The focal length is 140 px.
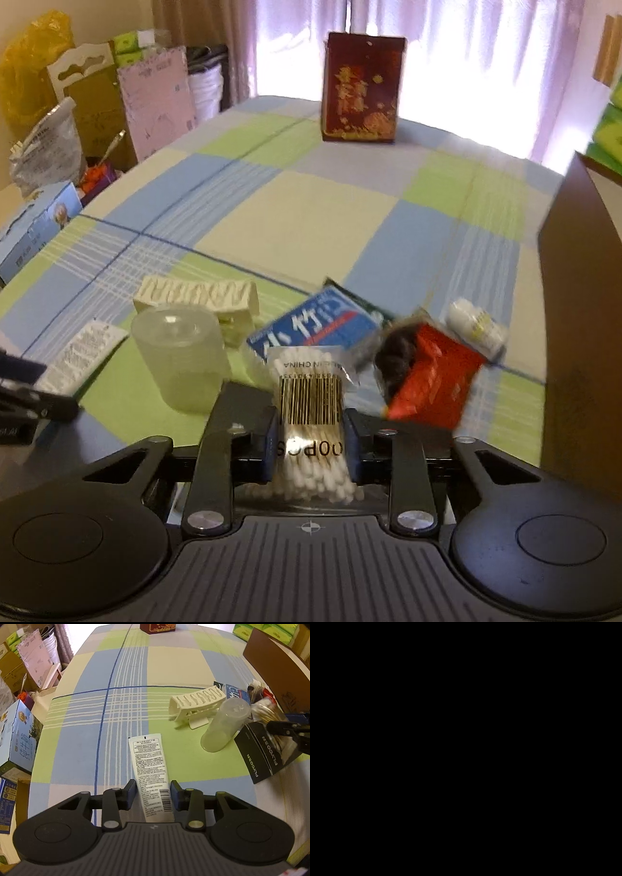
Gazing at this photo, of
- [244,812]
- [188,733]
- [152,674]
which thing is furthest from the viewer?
[152,674]

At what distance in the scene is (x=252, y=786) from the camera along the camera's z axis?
16.9cm

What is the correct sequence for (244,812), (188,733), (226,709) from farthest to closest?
(188,733) → (226,709) → (244,812)

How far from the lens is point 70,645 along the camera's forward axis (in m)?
0.982

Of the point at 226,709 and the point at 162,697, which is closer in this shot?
the point at 226,709

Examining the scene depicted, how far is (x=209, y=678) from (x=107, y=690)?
8.19 inches

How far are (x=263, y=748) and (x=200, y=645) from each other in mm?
365

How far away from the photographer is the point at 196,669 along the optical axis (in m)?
0.276

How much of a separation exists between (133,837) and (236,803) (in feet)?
0.221

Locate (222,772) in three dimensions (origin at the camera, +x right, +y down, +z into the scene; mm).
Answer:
(93, 33, 179)

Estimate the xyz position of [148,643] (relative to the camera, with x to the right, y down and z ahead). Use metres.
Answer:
(-0.014, -0.287, 0.322)

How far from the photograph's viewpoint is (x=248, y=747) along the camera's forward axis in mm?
172

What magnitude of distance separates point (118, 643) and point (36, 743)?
46.1 centimetres

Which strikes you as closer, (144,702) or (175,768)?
(175,768)

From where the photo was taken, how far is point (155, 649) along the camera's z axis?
30.8 cm

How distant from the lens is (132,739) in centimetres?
19.0

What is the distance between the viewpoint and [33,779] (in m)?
0.164

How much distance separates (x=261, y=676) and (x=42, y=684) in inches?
47.37

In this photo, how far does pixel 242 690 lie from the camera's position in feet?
0.721

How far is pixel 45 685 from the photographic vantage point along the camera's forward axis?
736 mm

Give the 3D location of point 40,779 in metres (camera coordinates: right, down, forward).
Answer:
(-0.172, 0.047, 0.165)

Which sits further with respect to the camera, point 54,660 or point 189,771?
point 54,660

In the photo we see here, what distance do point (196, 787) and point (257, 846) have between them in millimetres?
135
